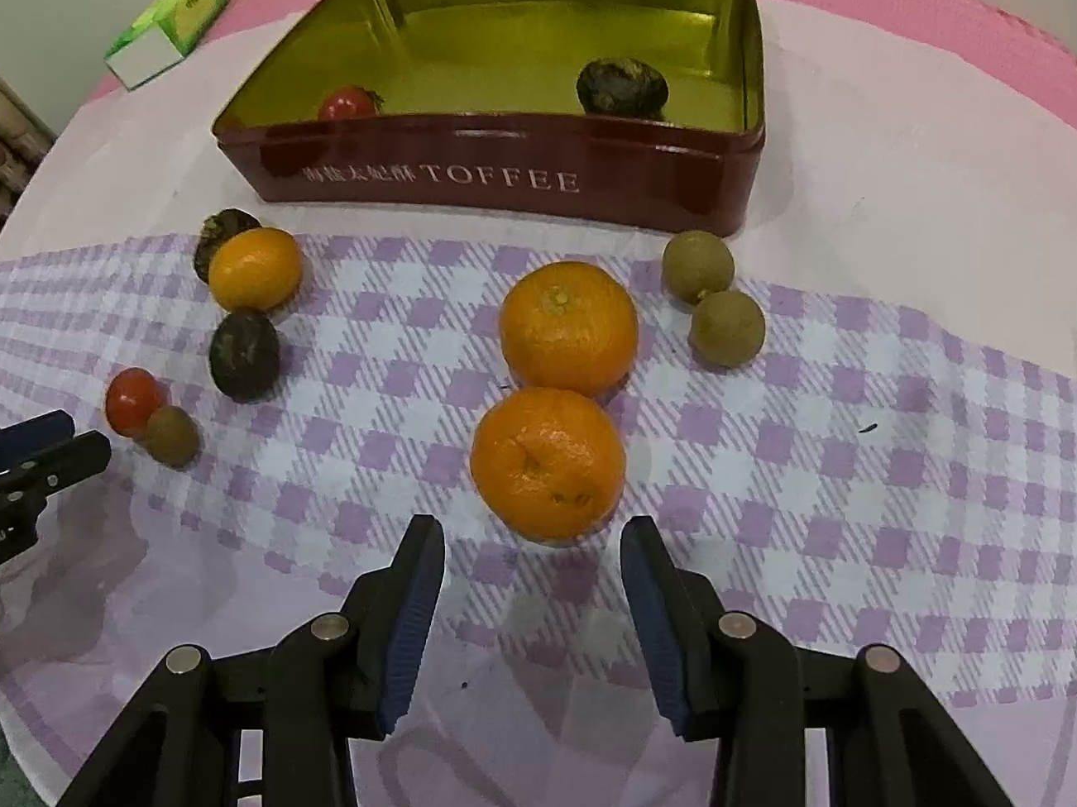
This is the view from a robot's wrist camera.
[request] If the dark wrinkled round fruit @ (246, 347) and the orange @ (549, 456) were packed into a tray keeping their left-to-right order from the photo, which end would the dark wrinkled round fruit @ (246, 347) go in, left or right?
[reply] left
[request] In the camera's view, should the gripper head right or left to get from the orange @ (549, 456) to the dark wrinkled round fruit @ (246, 347)?
[reply] left
